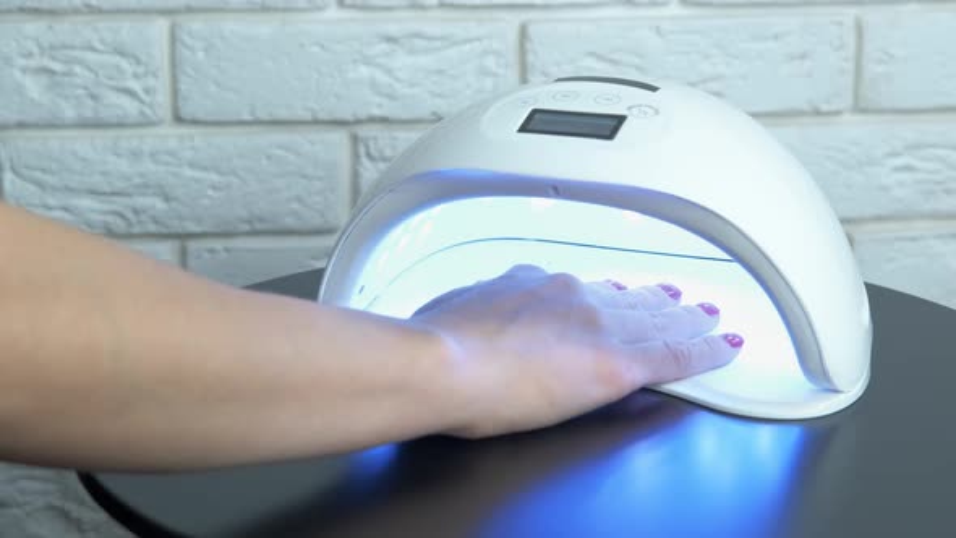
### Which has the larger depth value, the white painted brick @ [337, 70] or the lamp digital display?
The white painted brick.

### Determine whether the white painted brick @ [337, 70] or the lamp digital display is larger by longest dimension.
The white painted brick.

